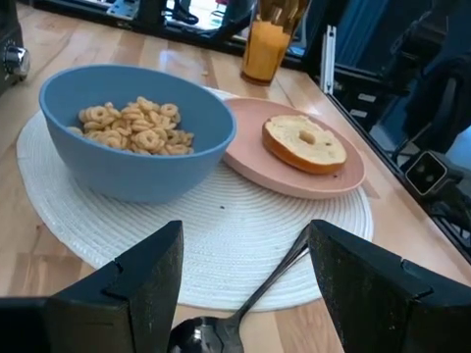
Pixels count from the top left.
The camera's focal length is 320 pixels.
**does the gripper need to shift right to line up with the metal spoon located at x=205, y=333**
no

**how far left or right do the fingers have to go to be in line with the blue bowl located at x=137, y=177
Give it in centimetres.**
6.5 cm left

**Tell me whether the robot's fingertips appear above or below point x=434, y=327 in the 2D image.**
above

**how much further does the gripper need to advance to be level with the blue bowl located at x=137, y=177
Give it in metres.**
approx. 0.107 m

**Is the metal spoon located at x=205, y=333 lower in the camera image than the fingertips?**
yes

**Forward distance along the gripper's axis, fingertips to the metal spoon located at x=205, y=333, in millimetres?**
approx. 44 mm

